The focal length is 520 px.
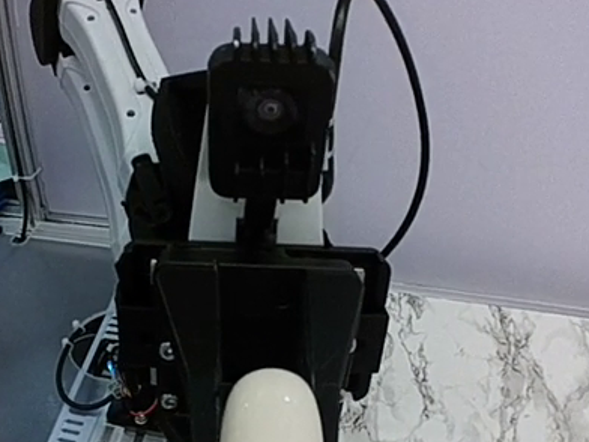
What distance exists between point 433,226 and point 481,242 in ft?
0.244

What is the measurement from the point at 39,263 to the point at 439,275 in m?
0.529

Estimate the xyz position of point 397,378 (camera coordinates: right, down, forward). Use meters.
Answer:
(0.112, 0.163, 0.526)

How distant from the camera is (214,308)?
5.99 inches

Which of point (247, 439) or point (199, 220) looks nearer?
point (247, 439)

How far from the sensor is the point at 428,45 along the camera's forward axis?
1.719 ft

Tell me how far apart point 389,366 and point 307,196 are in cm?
42.1

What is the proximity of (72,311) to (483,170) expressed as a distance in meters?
0.509

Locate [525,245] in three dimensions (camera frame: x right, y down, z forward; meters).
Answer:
(0.313, 0.028, 0.659)

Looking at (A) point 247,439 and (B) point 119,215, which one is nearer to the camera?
(A) point 247,439

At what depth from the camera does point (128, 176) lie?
0.333 metres

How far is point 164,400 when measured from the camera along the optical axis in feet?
0.565

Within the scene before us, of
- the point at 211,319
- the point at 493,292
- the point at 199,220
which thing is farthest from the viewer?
the point at 493,292

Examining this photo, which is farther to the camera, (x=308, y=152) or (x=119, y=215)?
(x=119, y=215)

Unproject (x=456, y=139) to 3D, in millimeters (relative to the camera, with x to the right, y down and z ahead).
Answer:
(188, -96, 582)

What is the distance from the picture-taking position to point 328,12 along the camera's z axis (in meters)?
0.510

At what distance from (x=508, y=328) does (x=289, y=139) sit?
55.2cm

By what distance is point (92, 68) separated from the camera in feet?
1.150

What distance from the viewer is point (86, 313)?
546mm

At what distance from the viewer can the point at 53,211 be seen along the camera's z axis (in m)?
0.676

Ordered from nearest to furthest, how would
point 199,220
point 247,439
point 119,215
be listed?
point 247,439 < point 199,220 < point 119,215

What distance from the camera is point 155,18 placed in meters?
0.518

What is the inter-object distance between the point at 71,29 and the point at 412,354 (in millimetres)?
466
